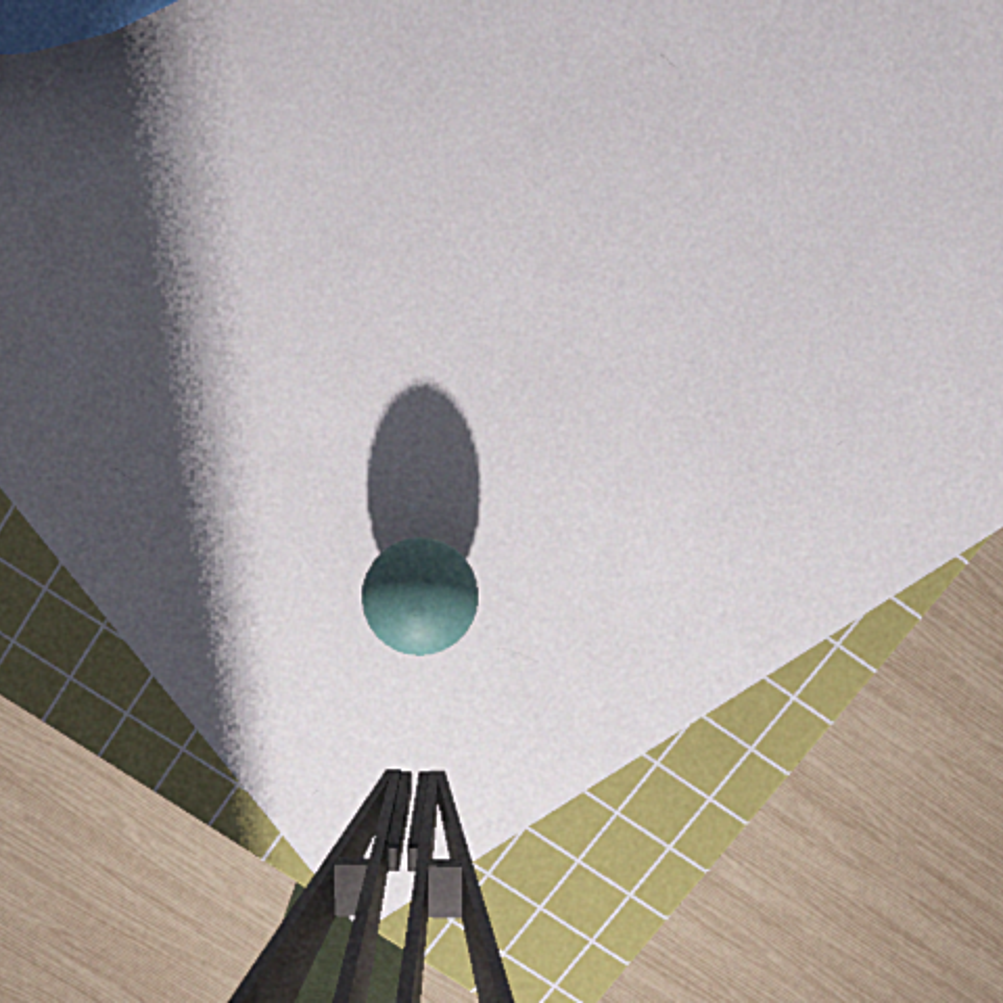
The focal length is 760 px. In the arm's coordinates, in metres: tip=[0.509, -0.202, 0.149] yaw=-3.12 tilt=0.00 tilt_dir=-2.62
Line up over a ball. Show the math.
Ball: at (421, 596)
Spot straight below the gripper: (439, 624)
Gap right in the image ≈ -0.005 m
Gap up in the image ≈ 0.007 m
Image right, in the arm's axes = (cos(yaw), sin(yaw)) = (cos(-3.12), sin(-3.12)) = (-1.000, -0.022)
Image up, in the arm's axes = (-sin(yaw), cos(yaw)) = (0.022, -1.000)
Move = gap right × image right + gap up × image up = -0.005 × (-1.000, -0.022) + 0.007 × (0.022, -1.000) = (0.005, -0.007) m
Target = tip + move = (0.509, -0.202) + (0.005, -0.007) = (0.514, -0.209) m
Distance to move = √(0.005² + (-0.007)²) = 0.009 m
Lined up to begin with (within 0.02 m)? 0.009 < 0.02, so yes
